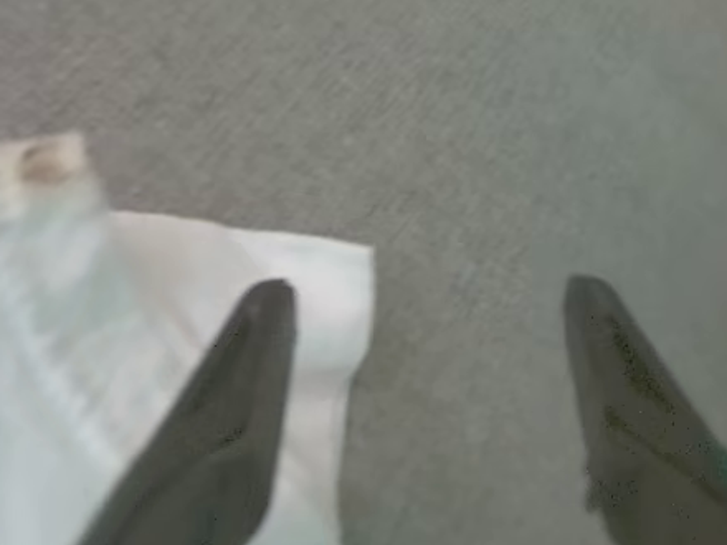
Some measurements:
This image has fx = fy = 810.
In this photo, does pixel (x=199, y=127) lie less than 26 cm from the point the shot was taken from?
Yes.
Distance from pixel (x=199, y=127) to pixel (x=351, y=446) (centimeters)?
About 6.7 cm.
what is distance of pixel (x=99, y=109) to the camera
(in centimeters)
About 15.1 cm.
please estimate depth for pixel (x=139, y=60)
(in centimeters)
About 16.0 cm.
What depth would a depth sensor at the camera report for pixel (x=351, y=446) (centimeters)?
About 14.1 cm.
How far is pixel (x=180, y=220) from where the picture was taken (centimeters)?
About 13.9 cm.
